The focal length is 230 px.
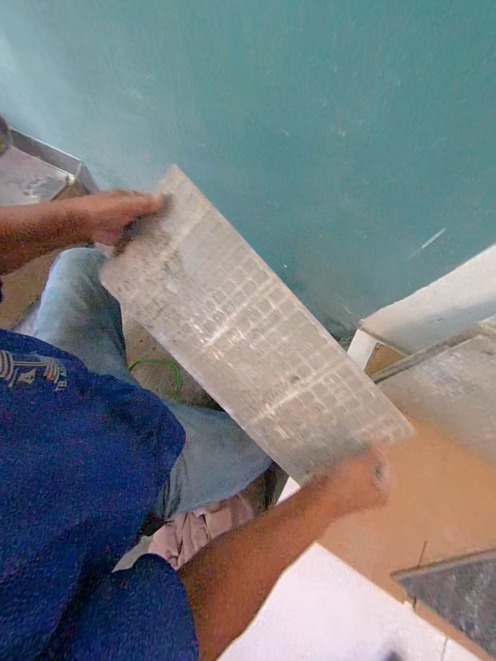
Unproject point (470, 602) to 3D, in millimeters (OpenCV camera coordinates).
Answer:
(445, 541, 472)

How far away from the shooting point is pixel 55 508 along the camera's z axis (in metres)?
0.347

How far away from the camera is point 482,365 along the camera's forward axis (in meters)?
0.411

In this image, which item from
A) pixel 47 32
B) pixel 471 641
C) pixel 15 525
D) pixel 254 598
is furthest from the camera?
pixel 471 641

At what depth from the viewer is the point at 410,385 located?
519 mm

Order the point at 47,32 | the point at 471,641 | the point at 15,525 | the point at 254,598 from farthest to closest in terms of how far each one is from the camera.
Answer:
1. the point at 471,641
2. the point at 47,32
3. the point at 15,525
4. the point at 254,598

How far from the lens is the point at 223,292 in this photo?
35.7cm

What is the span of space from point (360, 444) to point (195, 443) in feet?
1.155

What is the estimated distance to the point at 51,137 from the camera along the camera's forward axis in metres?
0.630

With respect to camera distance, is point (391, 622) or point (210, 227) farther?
point (391, 622)

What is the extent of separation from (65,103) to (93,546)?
34.74 inches

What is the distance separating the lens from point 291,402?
0.372m

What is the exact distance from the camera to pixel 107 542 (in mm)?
338

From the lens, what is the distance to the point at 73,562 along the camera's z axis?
314 millimetres

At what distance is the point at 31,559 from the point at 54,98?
0.894m

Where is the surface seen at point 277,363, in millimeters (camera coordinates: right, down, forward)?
(46, 52, 363)

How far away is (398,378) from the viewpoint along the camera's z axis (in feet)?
1.720

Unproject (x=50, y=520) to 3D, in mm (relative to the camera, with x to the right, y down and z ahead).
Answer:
(-295, 284, 337)

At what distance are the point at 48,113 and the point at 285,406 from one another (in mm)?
904

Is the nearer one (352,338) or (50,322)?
(50,322)

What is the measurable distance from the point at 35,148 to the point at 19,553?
100.6 cm

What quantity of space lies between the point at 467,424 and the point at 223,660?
0.717 m

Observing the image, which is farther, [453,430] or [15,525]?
[453,430]
